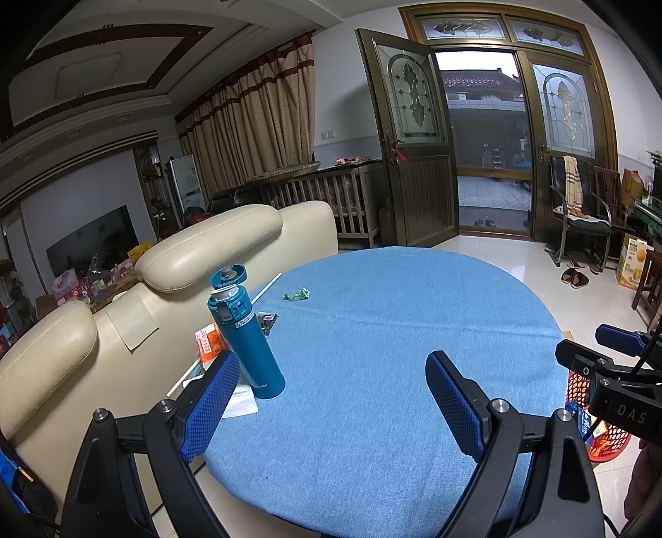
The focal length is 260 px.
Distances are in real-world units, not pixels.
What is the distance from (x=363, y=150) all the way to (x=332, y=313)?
2.47m

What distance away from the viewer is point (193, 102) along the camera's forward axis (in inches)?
116.94

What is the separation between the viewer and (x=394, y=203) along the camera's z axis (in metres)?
1.92

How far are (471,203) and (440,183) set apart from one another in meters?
0.77

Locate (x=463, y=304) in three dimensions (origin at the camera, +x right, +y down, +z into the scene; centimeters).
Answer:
(31.5, 4.8, 54.5)

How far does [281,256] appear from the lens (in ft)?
2.97

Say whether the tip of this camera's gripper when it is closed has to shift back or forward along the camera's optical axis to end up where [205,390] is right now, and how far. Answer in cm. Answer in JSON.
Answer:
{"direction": "back", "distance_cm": 4.7}

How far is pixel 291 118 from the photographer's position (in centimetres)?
262.3

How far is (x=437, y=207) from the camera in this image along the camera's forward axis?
2187mm

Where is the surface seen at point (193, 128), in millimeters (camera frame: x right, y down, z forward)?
(-2319, -2653, 3249)

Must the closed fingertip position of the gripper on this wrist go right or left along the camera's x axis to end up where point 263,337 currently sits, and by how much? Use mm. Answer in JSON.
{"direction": "left", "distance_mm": 105}

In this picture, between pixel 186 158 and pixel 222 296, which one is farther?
pixel 186 158

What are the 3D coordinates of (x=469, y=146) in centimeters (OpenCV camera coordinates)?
(145.9, -145.3, 209.2)

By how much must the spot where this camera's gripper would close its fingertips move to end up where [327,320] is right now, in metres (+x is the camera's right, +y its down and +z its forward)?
(-0.007, 0.049, 0.464)

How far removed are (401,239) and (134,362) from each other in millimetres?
2021

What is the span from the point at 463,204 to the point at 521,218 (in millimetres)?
748

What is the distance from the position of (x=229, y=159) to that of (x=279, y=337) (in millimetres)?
3677

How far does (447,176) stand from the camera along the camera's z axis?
2.11m

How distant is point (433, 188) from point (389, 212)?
48.4 cm

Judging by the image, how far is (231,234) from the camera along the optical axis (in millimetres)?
700

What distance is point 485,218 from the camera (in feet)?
8.31

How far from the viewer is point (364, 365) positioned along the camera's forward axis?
1.481 ft

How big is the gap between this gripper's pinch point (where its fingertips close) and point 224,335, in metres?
0.27

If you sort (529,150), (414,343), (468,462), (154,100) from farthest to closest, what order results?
1. (154,100)
2. (529,150)
3. (414,343)
4. (468,462)

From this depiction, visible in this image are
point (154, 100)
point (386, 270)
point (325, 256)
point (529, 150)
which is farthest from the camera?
point (154, 100)

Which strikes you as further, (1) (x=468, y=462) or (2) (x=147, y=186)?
(2) (x=147, y=186)
